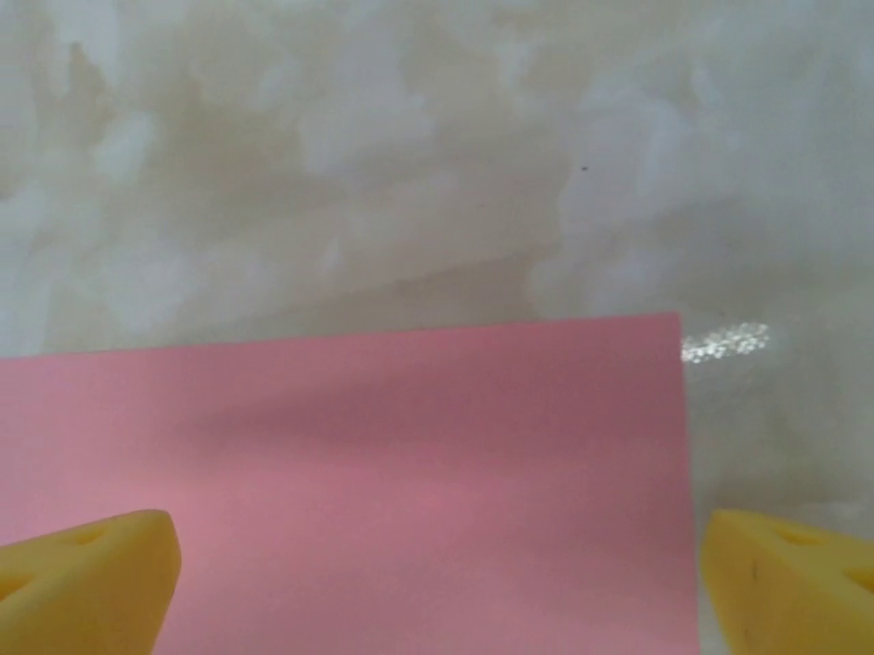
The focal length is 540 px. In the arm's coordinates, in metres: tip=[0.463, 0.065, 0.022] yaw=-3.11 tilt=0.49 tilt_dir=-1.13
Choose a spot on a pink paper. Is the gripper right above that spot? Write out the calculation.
Pink paper: at (471, 490)
Where the gripper would land: (452, 515)
Offset right in the image: about 0.003 m
Offset up in the image: about 0.006 m
Image right, in the arm's axes = (cos(yaw), sin(yaw)) = (cos(-3.11), sin(-3.11)) = (-1.000, -0.032)
Image up, in the arm's axes = (-sin(yaw), cos(yaw)) = (0.032, -1.000)
Move = offset right * image right + offset up * image up = 0.003 * (-1.000, -0.032) + 0.006 * (0.032, -1.000) = (-0.003, -0.006) m
Target = tip + move = (0.463, 0.065) + (-0.003, -0.006) = (0.460, 0.059) m
Distance to move = sqrt((-0.003)^2 + (-0.006)^2) = 0.007 m
Lined up (within 0.02 m)? 0.007 < 0.02, so yes
